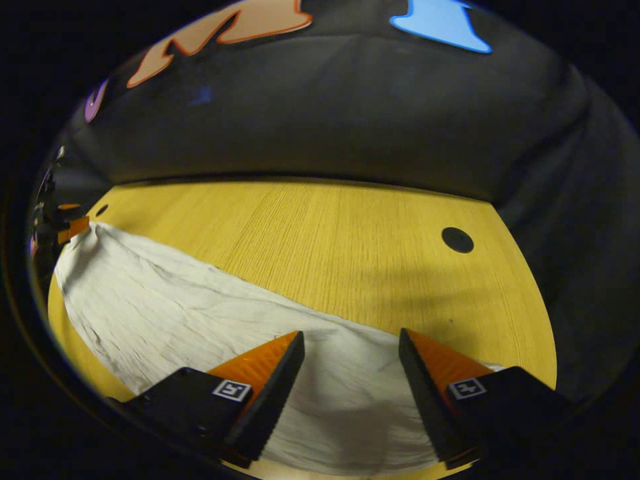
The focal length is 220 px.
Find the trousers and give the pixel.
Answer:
(190, 313)

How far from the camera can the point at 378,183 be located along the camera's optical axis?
14.51 inches

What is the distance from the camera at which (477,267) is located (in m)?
0.223

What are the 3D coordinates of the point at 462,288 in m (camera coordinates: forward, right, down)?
(0.203, 0.164, 0.064)

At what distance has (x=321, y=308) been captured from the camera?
19.9 cm

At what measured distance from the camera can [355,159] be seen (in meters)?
0.328

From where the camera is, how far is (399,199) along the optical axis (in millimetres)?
338

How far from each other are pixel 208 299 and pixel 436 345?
8.34 inches

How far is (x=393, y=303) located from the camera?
0.199m

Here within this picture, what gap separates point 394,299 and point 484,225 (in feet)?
0.797

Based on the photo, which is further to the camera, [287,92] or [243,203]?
[243,203]

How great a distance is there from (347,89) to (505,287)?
0.375 metres

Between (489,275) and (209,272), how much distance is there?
352 millimetres

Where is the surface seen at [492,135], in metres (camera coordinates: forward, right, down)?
(0.226, 0.275, -0.204)

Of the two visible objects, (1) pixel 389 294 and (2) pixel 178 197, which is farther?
(2) pixel 178 197

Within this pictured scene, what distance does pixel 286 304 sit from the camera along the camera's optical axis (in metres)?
0.201

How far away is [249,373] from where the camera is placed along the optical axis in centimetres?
8.5

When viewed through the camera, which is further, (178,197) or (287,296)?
(178,197)
